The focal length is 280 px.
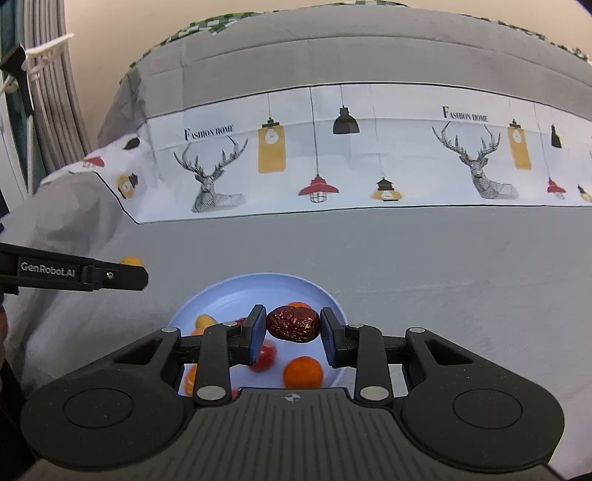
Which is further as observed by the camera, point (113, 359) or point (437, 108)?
point (437, 108)

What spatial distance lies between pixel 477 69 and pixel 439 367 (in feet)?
2.465

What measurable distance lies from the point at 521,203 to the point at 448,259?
30.5 cm

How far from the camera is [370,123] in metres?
0.546

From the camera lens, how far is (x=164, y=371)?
0.220 feet

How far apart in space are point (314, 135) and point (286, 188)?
13.7 centimetres

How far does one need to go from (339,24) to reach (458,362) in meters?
0.710

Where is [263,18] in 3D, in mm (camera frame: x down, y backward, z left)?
(-569, -509, 74)

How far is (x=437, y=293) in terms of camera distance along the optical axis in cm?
30.8

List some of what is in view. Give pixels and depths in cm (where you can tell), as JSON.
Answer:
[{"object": "wrinkled dark red date", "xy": [293, 324], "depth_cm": 13.4}, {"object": "red fruit", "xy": [265, 357]}]

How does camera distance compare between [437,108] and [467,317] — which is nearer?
[467,317]

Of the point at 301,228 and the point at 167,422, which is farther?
the point at 301,228

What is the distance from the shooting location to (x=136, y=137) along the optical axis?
0.645 metres

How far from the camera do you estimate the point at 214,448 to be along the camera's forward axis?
1.58 inches

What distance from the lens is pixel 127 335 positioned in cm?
30.8

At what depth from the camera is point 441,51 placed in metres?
0.474

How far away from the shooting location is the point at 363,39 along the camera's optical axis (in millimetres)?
499

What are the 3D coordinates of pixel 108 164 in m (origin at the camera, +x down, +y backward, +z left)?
(-0.198, -0.527, 0.435)
